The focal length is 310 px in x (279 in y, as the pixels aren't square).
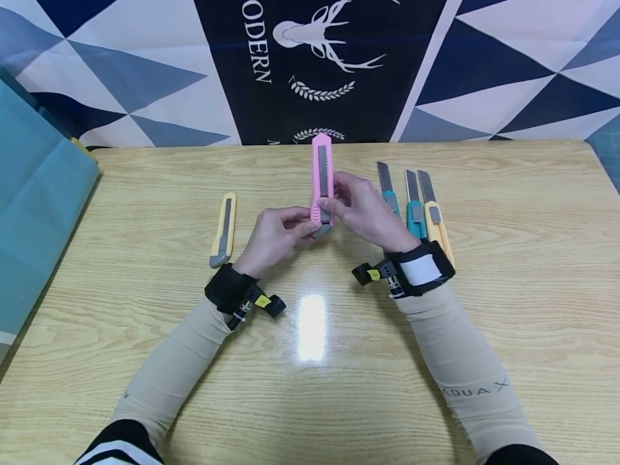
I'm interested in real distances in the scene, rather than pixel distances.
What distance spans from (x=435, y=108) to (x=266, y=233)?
1.240 feet

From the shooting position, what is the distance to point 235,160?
0.61 metres

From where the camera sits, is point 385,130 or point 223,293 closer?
point 223,293

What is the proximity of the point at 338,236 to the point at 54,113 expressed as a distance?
22.46 inches

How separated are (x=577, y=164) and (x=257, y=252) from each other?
23.83 inches

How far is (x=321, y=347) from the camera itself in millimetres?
441

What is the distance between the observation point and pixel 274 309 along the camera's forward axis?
0.42m

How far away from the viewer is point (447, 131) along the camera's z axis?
0.59 meters

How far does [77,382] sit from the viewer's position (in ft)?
1.36

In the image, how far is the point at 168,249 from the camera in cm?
51.7

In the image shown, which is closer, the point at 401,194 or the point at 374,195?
the point at 374,195

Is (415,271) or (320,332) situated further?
(320,332)

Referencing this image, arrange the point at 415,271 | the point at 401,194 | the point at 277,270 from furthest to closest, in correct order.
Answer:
the point at 401,194 > the point at 277,270 > the point at 415,271

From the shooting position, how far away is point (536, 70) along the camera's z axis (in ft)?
1.49

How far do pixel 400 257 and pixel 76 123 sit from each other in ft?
2.09

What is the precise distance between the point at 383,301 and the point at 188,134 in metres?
0.50

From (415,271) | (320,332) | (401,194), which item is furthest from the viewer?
(401,194)

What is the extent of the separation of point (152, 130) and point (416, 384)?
2.154 ft

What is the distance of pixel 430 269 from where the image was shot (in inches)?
13.85

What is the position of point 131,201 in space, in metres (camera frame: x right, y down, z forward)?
(-0.345, -0.067, 0.567)

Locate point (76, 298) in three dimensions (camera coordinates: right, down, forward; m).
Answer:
(-0.383, 0.119, 0.475)

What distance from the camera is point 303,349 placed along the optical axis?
1.442 feet

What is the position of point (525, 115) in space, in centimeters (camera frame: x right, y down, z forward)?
(35.8, -21.7, 53.9)
